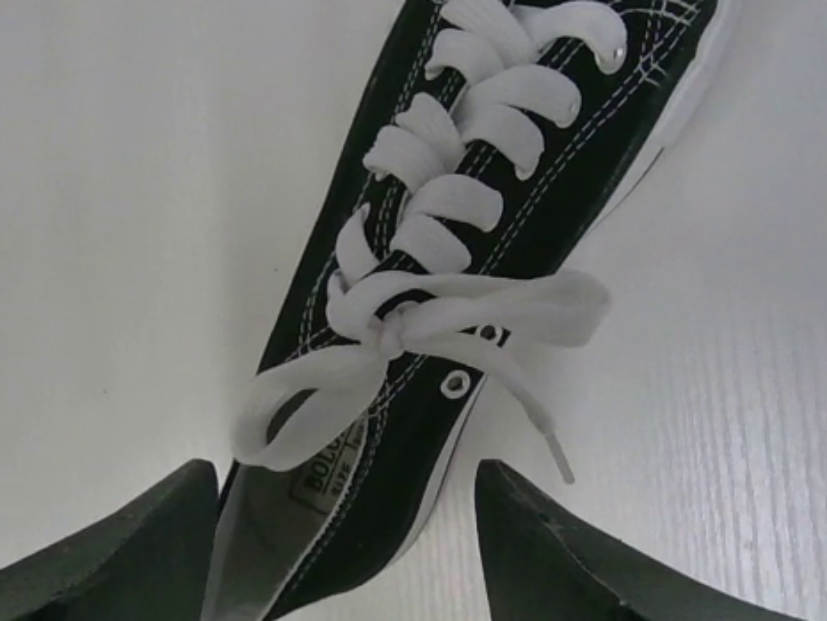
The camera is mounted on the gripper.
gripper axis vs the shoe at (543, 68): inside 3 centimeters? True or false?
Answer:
False.
